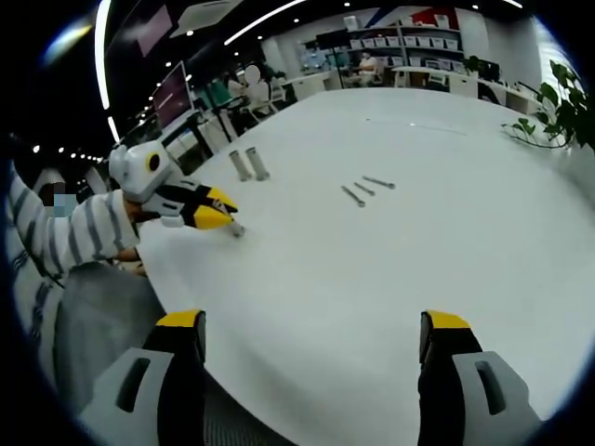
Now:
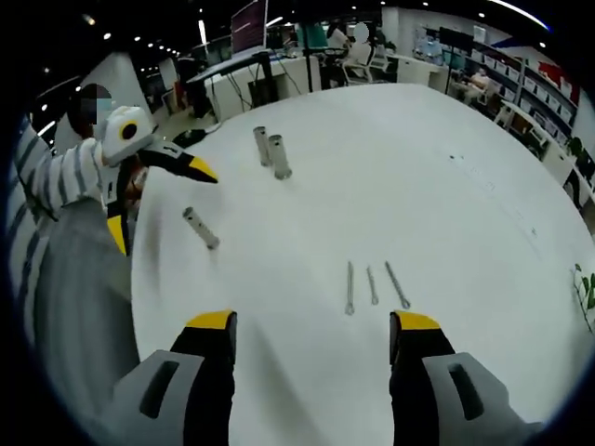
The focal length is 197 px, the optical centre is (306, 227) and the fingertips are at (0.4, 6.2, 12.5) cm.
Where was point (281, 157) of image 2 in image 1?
[259, 162]
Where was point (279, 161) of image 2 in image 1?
[258, 166]
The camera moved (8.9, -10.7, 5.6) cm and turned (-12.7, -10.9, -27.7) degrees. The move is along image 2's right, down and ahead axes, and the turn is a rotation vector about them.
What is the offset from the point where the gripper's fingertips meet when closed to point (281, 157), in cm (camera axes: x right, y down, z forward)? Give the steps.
Same point in image 1: (259, 162)
Lens distortion: small
With the camera's turn undone = (259, 162) rotated by (12.7, 10.9, 27.7) degrees = (343, 104)
Parallax in x = 343 - 281 = 62 px
Pixels from centre = 343 - 306 = 37 px
Depth = (focal length × move right - pixels from centre × move ahead) / parallax = (197 × 8.9 - 37 × 5.6) / 62 = (1753.3 - 207.2) / 62 = 1546.1 / 62 = 24.9 cm
Right of the camera ≈ -3.4 cm
Down from the camera ≈ -9.2 cm
Offset = (right, down, depth) - fingertips = (-3.4, -9.2, 24.9) - (0.4, 6.2, 12.5) = (-3.8, -15.4, 12.4) cm
Between the fingers? no
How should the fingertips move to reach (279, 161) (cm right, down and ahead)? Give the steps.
Same point in image 1: (258, 166)
Lens distortion: small
With the camera's turn undone = (258, 166) rotated by (12.7, 10.9, 27.7) degrees = (340, 108)
Parallax in x = 340 - 279 = 61 px
Pixels from centre = 340 - 306 = 34 px
Depth = (focal length × move right - pixels from centre × move ahead) / parallax = (197 × 8.9 - 34 × 5.6) / 61 = (1753.3 - 190.4) / 61 = 1562.9 / 61 = 25.6 cm
Right of the camera ≈ -3.7 cm
Down from the camera ≈ -9.0 cm
Offset = (right, down, depth) - fingertips = (-3.7, -9.0, 25.6) - (0.4, 6.2, 12.5) = (-4.1, -15.2, 13.1) cm
Between the fingers? no
